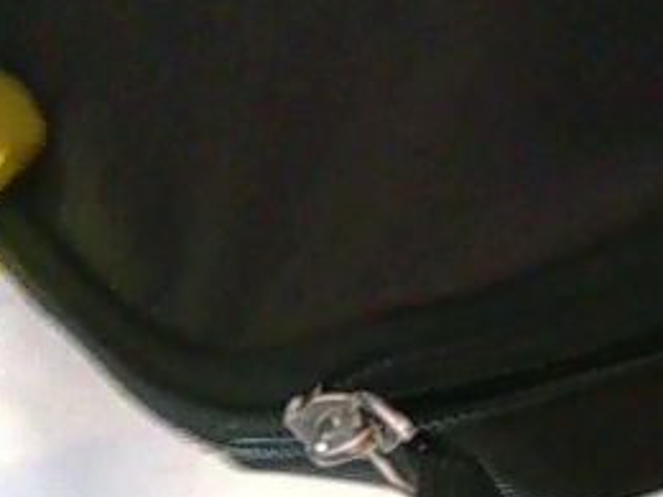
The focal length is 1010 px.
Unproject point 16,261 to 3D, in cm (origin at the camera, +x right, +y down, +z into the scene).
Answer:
(-5.5, 0.2, 19.3)

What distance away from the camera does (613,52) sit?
0.146 metres

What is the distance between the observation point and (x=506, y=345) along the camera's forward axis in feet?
0.460

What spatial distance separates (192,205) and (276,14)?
38mm

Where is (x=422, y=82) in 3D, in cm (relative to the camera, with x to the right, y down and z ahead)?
(1.5, -2.7, 16.6)

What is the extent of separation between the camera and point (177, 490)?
0.881ft

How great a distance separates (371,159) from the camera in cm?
16.2

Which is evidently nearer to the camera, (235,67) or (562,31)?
(562,31)

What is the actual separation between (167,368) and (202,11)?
69 mm

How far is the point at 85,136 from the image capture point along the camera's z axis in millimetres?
200

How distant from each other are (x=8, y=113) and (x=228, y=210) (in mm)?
51

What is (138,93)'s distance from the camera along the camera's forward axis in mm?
198

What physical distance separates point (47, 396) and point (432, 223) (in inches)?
7.70

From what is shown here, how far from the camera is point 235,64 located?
19.0cm

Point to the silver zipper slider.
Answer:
(350, 426)

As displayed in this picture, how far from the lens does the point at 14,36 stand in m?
0.216
